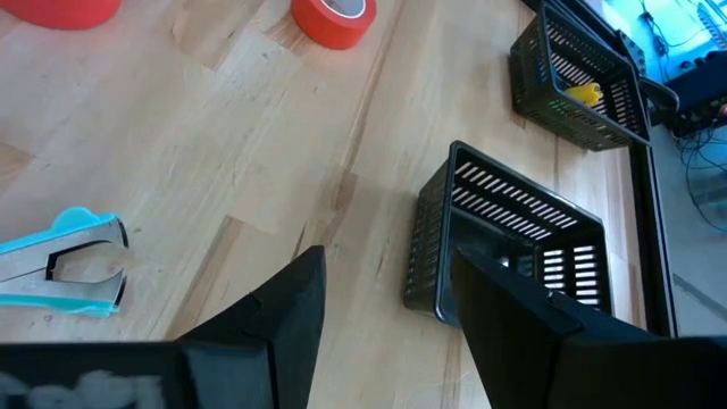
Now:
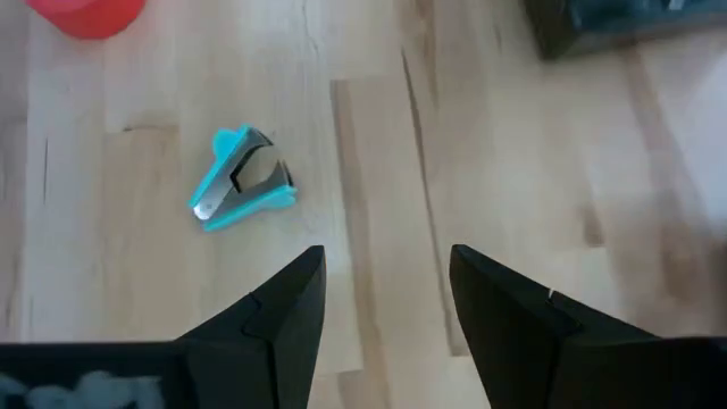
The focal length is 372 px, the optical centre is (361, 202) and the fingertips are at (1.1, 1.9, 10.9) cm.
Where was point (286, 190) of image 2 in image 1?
[106, 308]
